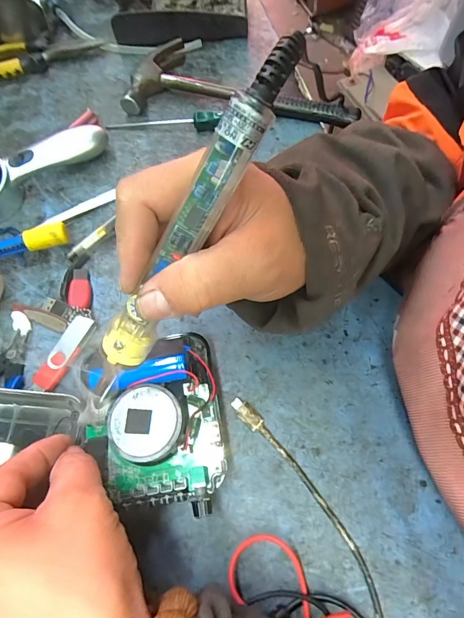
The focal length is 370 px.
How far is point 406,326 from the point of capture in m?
0.239

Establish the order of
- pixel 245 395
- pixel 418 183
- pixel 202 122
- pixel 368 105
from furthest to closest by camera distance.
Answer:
pixel 368 105, pixel 202 122, pixel 245 395, pixel 418 183

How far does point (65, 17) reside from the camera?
473 millimetres

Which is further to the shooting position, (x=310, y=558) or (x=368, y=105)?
(x=368, y=105)

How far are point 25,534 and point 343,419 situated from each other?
20.4 centimetres

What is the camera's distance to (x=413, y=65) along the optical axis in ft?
4.074

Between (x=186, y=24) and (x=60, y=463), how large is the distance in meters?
0.480

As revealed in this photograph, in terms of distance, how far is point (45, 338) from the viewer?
308mm

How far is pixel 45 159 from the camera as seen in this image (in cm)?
35.6

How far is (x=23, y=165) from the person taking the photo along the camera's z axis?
13.68 inches

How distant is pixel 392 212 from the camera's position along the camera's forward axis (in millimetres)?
226

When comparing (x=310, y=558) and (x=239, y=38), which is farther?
(x=239, y=38)

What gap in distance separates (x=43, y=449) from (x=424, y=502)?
0.810 feet

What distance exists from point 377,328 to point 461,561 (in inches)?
6.27

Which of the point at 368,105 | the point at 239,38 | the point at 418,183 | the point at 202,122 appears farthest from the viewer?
the point at 368,105

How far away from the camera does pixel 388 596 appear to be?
9.01 inches

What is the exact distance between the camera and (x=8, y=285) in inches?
13.01

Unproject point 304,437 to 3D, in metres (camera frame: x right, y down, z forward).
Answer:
(0.052, 0.093, 0.268)

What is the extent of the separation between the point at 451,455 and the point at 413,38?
1.540m

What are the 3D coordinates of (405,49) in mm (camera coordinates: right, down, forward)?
(573, -859, 1225)

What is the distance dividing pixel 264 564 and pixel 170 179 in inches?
9.45

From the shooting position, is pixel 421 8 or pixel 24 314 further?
pixel 421 8

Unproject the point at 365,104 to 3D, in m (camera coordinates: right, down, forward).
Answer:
(0.446, -0.684, 1.237)
